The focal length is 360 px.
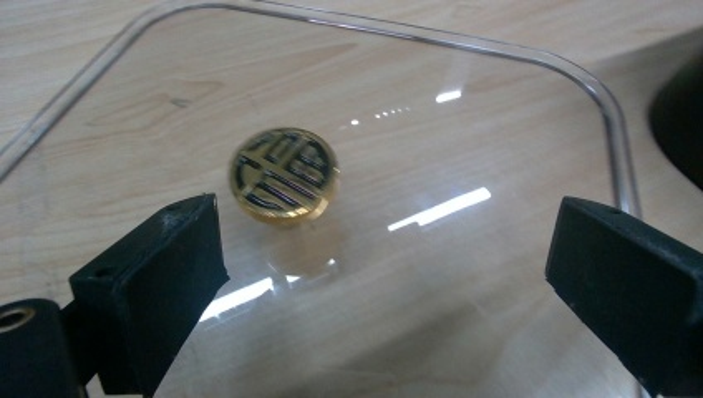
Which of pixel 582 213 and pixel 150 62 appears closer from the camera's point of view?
pixel 582 213

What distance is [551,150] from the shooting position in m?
0.16

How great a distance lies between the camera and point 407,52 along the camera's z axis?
0.19 m

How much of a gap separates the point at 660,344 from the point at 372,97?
0.455ft

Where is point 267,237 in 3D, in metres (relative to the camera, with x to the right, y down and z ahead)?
(-0.030, 0.015, 0.133)

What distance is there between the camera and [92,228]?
0.437 feet

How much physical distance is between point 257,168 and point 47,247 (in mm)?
89

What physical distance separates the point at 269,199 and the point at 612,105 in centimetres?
17.0

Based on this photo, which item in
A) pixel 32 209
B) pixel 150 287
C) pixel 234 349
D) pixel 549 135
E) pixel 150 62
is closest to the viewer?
pixel 150 287

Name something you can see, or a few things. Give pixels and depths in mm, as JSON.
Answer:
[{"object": "lid", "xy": [465, 274], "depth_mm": 127}]

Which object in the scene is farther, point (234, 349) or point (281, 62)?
point (281, 62)

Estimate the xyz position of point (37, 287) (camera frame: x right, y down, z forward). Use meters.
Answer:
(-0.107, 0.031, 0.122)

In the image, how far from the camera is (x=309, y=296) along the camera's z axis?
0.400 feet

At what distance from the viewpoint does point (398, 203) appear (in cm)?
14.1

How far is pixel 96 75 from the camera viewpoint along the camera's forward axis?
17.6cm

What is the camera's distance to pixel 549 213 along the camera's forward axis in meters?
0.14

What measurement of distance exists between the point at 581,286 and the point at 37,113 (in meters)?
0.22

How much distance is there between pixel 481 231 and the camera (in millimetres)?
136
